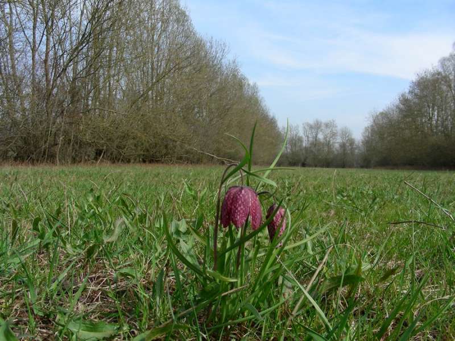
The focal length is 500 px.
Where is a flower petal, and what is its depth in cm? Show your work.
Position in the image: (239, 207)
Edges: (237, 228), (242, 186)
Size in pixels = √((242 − 237)² + (228 − 186)²) = 42 px
Physical size ≈ 3.7 cm
Distance from the camera = focal length × physical size / size in pixels = 500 × 3.7 / 42 = 44.0 cm
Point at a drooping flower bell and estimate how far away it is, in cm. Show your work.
Position in the image: (241, 207)
Edges: (232, 186), (253, 229)
Size in pixels = √((253 − 232)² + (229 − 186)²) = 48 px
Physical size ≈ 4.2 cm
Distance from the camera = focal length × physical size / size in pixels = 500 × 4.2 / 48 = 43.8 cm
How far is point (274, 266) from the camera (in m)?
0.474
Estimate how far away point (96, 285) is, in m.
0.572
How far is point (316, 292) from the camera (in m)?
0.500
